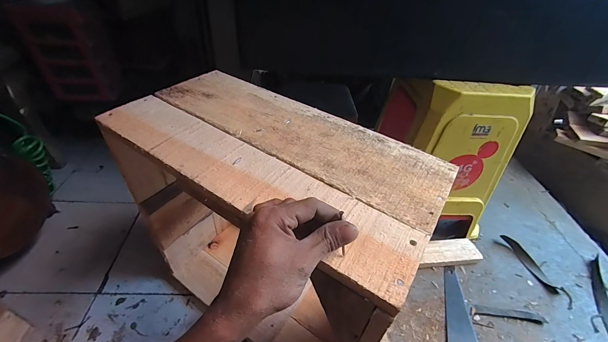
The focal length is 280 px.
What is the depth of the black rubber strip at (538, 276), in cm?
85.4
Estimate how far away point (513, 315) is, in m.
0.73
